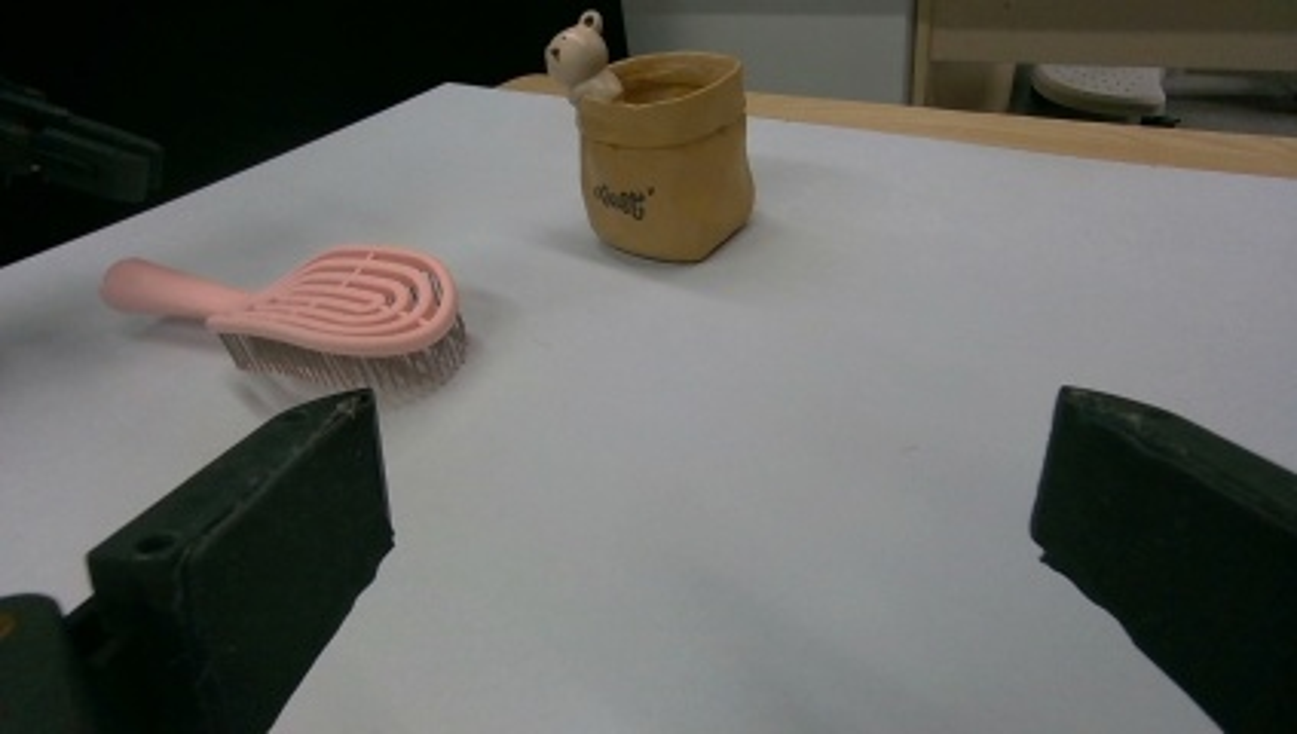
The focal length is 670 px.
- What is the depth value of the tan cup?
- Roughly 11.5 in.
- How wide is the tan cup, so I know how far to open the claw?
- Roughly 3.0 in.
- How far is the brush at column 353, row 325 from the tan cup at column 668, row 191?
- Roughly 5.6 in.
